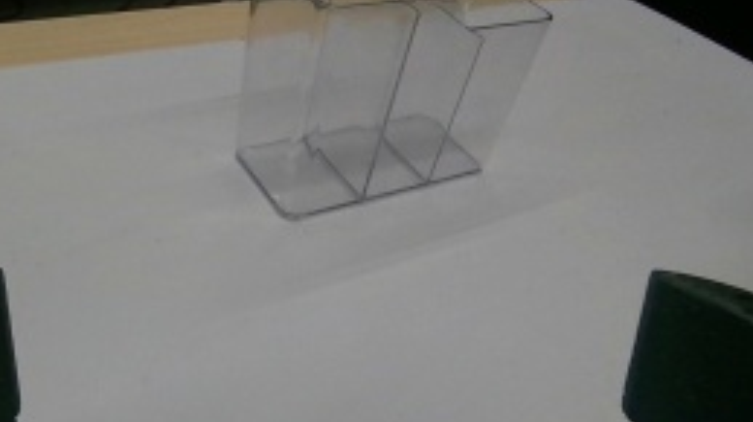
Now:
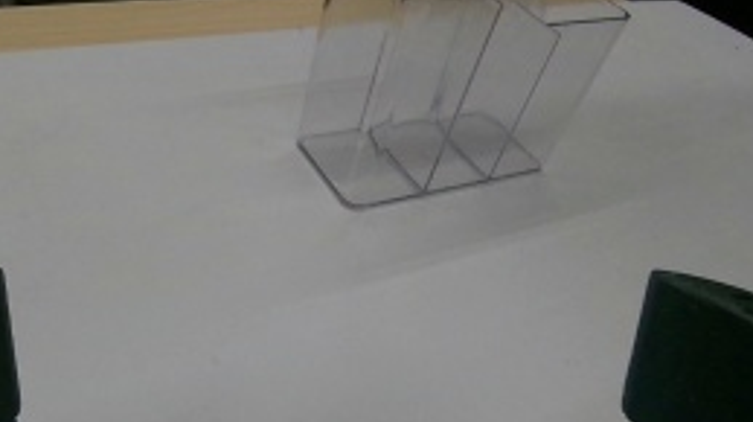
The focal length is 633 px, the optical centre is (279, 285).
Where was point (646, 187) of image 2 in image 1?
[587, 183]
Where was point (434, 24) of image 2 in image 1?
[353, 33]
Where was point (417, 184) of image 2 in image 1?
[355, 191]
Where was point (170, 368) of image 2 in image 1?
[100, 388]
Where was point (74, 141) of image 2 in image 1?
[9, 162]
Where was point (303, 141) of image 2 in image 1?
[241, 152]
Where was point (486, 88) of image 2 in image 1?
[415, 93]
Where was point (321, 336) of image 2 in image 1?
[255, 348]
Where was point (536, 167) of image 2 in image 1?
[476, 168]
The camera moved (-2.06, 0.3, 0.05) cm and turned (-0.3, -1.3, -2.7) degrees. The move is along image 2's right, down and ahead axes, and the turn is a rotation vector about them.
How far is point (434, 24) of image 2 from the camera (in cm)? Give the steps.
In image 1: (353, 33)
Lens distortion: small
With the camera's turn undone = (353, 33) rotated by (0.3, 1.3, 2.7) degrees = (380, 32)
Shift in x = 380 − 434 = -54 px
Pixels from centre = 380 − 279 = 101 px
Depth = (focal length × move right − pixels from centre × move ahead) ÷ shift = (633 × (-2.06) − 101 × 0.05) ÷ (-54) = (-1303.98 − 5.05) ÷ (-54) = -1309.03 ÷ (-54) = 24.2 cm
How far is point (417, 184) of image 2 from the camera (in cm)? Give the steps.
In image 1: (355, 191)
Lens distortion: small
With the camera's turn undone = (355, 191) rotated by (0.3, 1.3, 2.7) degrees = (374, 191)
Shift in x = 374 − 417 = -43 px
Pixels from centre = 374 − 279 = 95 px
Depth = (focal length × move right − pixels from centre × move ahead) ÷ shift = (633 × (-2.06) − 95 × 0.05) ÷ (-43) = (-1303.98 − 4.75) ÷ (-43) = -1308.73 ÷ (-43) = 30.4 cm
